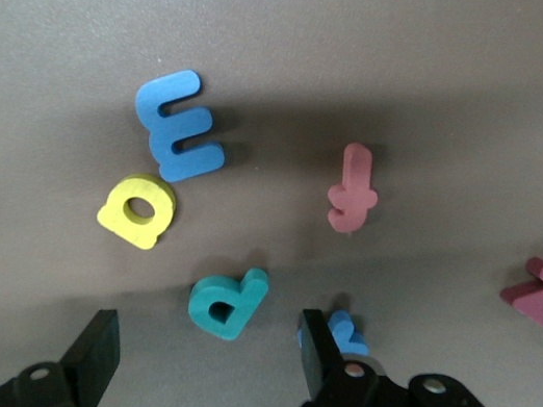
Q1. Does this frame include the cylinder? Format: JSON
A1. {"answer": false}

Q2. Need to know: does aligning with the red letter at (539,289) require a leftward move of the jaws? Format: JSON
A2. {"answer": false}

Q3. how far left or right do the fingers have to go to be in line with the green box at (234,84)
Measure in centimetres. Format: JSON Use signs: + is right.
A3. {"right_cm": null}

